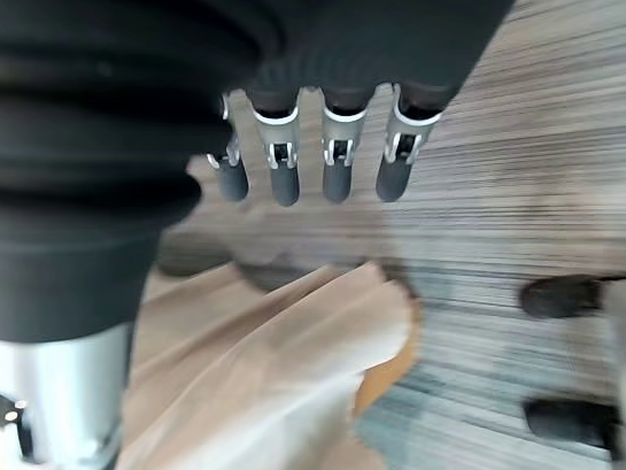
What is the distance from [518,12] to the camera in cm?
57.8

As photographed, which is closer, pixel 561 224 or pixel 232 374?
pixel 232 374

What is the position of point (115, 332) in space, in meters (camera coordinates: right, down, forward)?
(-0.044, 0.022, 0.077)

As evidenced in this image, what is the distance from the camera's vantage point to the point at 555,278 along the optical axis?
58.8cm

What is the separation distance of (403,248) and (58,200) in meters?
0.687

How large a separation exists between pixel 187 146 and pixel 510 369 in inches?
28.47

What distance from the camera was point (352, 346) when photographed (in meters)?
0.411

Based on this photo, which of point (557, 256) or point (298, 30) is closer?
point (298, 30)

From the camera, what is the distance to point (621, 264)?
55.0 centimetres

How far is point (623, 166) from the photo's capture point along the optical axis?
0.538 metres

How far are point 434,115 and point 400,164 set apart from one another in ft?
0.092

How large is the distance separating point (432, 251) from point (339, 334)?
13.25 inches

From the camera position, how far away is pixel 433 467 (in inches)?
28.82

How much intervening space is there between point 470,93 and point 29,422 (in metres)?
0.684

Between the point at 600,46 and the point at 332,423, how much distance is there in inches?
24.39

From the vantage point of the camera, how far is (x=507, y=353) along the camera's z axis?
63.6cm

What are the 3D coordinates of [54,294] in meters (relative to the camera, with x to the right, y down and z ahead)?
(-0.045, 0.010, 0.060)

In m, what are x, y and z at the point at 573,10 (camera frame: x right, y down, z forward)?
(0.361, -0.310, 0.545)

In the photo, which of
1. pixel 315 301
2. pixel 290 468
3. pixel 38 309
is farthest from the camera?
pixel 315 301

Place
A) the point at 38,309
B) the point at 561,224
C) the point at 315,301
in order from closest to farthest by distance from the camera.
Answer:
the point at 38,309 → the point at 315,301 → the point at 561,224

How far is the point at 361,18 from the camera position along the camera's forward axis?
0.067 metres

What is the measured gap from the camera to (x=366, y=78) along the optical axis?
0.270 feet

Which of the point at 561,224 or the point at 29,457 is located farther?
the point at 561,224
